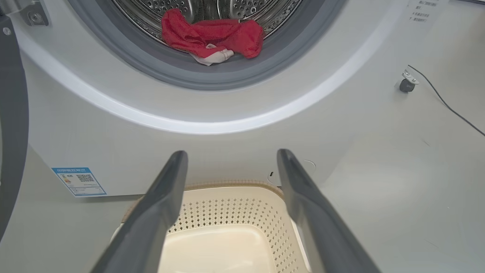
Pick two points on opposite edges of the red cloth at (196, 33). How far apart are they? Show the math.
True size ≈ 15.1 cm
Edges: (161, 28), (262, 44)
Size in pixels = sqrt((262 - 161)^2 + (44 - 28)^2) = 102 px
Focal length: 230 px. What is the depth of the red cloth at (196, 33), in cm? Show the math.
Depth = focal length * true size / size in pixels = 230 * 15.1 / 102 = 34.0 cm
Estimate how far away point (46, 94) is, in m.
0.28
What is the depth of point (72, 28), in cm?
24.7
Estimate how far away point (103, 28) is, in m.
0.25
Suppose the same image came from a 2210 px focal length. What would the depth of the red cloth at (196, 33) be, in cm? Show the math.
Depth = focal length * true size / size in pixels = 2210 * 15.1 / 102 = 327.2 cm
